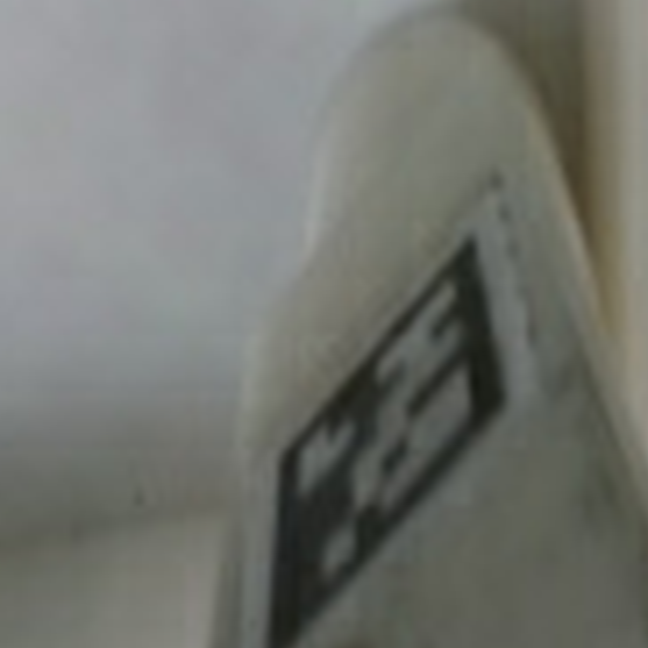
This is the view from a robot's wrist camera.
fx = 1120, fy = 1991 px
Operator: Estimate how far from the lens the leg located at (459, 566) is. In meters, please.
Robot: approximately 0.069 m
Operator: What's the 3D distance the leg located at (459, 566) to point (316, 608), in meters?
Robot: approximately 0.013 m
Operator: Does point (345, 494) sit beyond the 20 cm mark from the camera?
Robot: no
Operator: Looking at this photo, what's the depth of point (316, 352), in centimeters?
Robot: approximately 10.2 cm
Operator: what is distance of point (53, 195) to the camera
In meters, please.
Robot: approximately 0.141 m
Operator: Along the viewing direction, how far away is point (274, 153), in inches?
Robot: approximately 5.5 in
